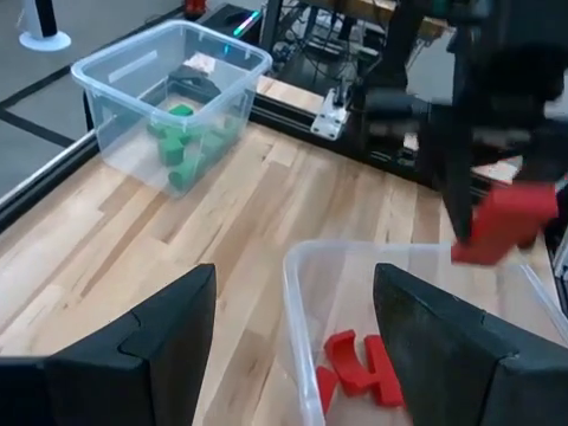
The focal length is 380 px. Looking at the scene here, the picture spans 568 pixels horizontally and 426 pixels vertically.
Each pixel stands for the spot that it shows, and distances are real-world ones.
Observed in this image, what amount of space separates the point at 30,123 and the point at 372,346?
2052mm

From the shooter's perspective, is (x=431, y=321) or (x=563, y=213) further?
(x=563, y=213)

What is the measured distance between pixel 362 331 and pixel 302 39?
2.499 metres

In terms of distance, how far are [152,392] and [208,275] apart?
1.55 inches

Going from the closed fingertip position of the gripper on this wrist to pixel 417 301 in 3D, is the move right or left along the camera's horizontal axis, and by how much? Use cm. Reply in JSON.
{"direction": "right", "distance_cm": 2.4}

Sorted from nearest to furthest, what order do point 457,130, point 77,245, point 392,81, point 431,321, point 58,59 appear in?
point 431,321 < point 457,130 < point 77,245 < point 392,81 < point 58,59

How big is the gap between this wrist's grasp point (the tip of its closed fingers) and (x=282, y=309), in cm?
37.0

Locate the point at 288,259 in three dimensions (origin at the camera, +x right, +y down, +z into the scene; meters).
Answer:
(0.003, 0.041, 0.335)

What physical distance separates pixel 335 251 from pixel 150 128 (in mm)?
276

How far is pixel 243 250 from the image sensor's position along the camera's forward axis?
0.515 metres

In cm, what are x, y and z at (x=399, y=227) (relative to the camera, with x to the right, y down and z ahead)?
(18.1, 2.3, 61.4)

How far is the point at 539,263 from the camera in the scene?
2.064 ft

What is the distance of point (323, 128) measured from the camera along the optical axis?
0.724 m

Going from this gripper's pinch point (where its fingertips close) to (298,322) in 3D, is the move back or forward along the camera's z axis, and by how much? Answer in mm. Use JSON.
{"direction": "forward", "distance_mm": 182}

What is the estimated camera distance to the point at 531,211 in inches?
8.21

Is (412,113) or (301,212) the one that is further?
(301,212)

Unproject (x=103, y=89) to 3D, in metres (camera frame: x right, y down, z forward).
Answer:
(-0.215, -0.147, 0.445)

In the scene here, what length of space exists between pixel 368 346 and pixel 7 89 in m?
2.380

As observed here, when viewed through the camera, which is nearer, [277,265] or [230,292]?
[230,292]

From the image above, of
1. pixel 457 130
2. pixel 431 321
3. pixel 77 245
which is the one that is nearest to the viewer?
pixel 431 321

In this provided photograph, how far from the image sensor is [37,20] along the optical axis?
2272 mm

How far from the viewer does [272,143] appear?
695mm

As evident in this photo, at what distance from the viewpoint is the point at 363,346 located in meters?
0.455

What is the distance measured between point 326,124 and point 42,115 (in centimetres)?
180.5

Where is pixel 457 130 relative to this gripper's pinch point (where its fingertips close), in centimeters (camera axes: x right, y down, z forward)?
(10.9, -7.4, 14.8)

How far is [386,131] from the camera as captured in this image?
304mm

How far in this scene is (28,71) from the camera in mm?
2150
